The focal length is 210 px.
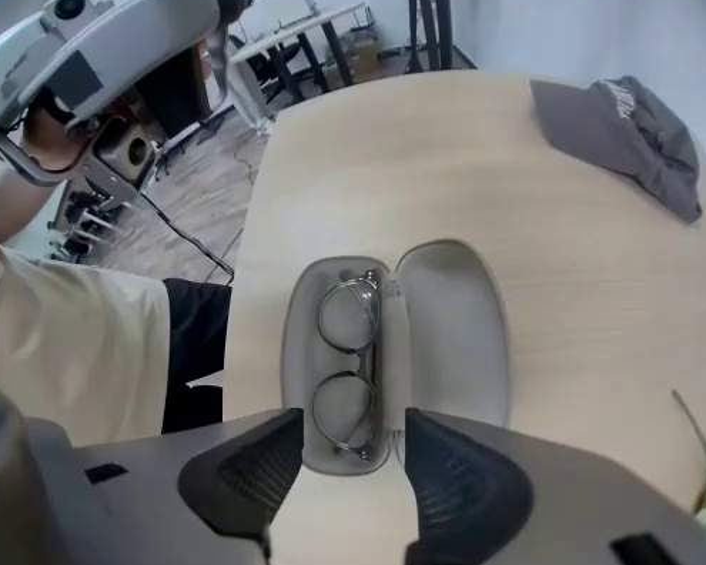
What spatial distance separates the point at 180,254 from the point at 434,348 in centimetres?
232.8

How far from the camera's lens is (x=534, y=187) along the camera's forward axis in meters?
0.20

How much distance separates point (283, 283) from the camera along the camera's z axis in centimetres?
24.4

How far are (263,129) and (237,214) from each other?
3.525 ft

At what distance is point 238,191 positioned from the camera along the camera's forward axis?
5.672 ft

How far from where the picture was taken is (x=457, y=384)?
160mm

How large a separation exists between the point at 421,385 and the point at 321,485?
14.8cm

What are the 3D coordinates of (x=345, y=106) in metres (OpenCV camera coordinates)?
(-0.011, -0.306, 0.322)

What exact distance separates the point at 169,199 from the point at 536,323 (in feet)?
11.44

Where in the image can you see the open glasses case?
[455, 337]

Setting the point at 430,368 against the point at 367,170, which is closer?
the point at 430,368

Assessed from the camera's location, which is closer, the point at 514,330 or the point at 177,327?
the point at 514,330

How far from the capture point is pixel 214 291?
0.37m

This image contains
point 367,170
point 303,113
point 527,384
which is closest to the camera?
point 527,384

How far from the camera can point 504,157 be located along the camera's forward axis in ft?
0.71

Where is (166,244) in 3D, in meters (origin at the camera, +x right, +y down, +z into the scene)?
(-1.977, -0.439, 1.872)

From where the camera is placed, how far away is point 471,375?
0.16m

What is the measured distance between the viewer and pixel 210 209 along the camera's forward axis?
1.81 meters
